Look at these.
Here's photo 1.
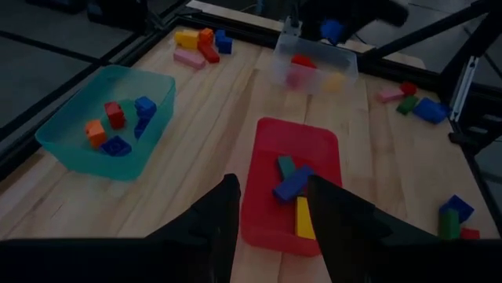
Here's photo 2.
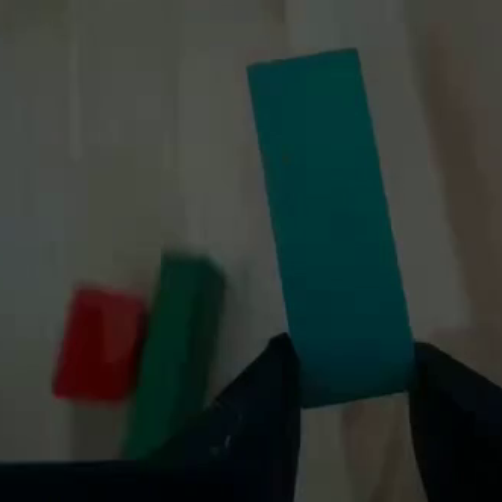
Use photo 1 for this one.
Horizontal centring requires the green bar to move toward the left.
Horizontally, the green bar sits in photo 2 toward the left.
